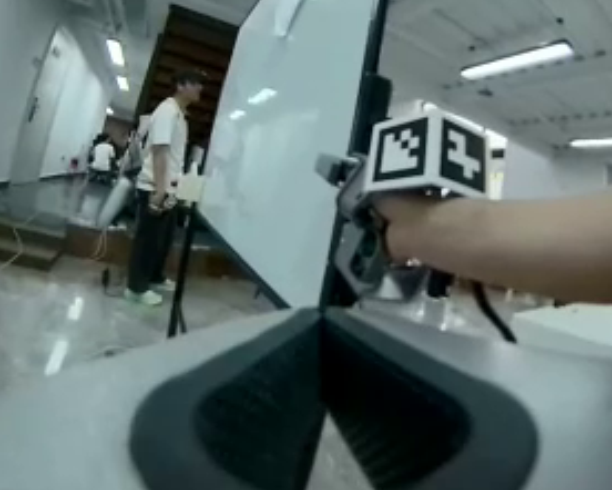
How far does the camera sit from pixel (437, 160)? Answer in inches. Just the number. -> 8.8
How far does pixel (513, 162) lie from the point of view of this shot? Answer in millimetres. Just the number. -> 4757
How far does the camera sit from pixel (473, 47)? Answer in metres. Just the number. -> 2.820
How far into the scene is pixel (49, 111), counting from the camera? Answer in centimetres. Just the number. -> 328.6
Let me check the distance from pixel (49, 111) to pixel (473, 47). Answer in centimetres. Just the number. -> 501.9
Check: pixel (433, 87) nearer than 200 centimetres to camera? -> No.
